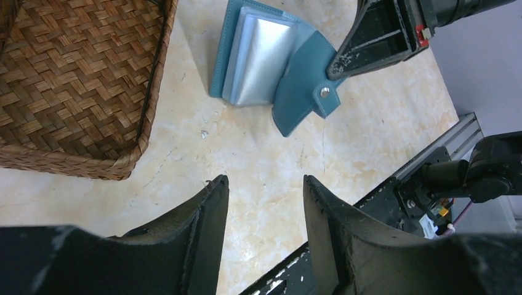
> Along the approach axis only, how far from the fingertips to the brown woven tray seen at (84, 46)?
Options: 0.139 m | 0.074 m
0.139 m
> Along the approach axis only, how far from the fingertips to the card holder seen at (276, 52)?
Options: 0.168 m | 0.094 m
0.168 m
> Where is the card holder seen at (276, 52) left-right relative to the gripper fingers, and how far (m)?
0.011 m to the right
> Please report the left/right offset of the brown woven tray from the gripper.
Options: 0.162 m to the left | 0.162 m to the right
0.162 m to the left
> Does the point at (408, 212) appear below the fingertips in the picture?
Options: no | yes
yes
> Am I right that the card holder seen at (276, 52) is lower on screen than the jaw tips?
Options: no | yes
no
